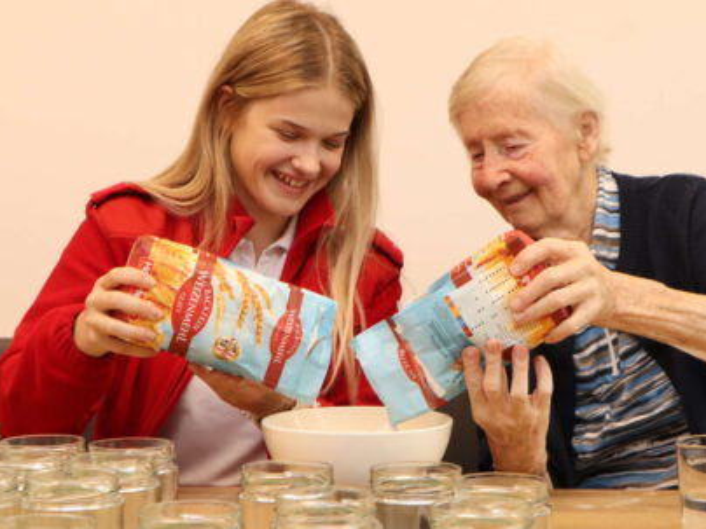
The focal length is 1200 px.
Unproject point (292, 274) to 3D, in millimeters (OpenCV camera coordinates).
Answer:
(-85, 15, 1694)

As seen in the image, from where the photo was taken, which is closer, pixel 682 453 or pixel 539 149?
pixel 682 453

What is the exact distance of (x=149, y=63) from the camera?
2300mm

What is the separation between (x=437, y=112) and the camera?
2.25m

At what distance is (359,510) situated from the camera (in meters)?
0.80

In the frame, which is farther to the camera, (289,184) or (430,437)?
(289,184)

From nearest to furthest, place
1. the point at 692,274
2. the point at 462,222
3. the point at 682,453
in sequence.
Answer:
the point at 682,453
the point at 692,274
the point at 462,222

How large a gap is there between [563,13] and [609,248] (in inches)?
27.1

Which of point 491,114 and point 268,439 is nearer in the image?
point 268,439

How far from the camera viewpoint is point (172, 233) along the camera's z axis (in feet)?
5.36

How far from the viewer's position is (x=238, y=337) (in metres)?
1.14

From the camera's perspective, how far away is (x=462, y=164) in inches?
88.3

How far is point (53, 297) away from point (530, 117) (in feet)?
2.25

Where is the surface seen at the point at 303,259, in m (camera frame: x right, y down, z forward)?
(-0.07, -0.01, 1.71)

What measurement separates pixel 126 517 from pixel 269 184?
731 mm

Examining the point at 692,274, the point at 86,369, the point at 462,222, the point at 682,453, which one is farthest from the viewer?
the point at 462,222

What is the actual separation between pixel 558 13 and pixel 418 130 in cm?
34

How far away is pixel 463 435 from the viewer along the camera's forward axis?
6.38 ft

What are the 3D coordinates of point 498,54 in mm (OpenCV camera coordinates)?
(207, -298, 1690)

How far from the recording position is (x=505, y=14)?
88.1 inches

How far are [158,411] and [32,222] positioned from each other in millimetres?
887

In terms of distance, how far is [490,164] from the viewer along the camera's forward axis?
1.66 m

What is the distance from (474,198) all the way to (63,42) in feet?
2.75
